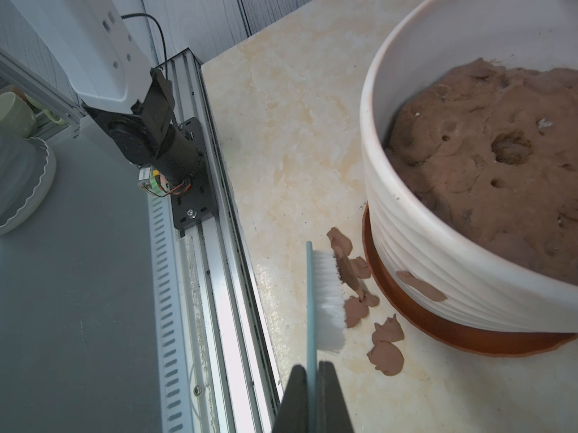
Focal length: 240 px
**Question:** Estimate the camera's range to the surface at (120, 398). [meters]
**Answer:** about 0.313 meters

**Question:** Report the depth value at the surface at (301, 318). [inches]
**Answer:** about 10.8 inches

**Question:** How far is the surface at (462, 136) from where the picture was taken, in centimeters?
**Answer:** about 16.1 centimeters

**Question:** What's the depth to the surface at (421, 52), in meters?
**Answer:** about 0.169 meters

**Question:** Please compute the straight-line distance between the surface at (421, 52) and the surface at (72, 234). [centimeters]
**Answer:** about 57.6 centimeters

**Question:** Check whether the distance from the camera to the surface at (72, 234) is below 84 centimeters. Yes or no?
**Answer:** yes

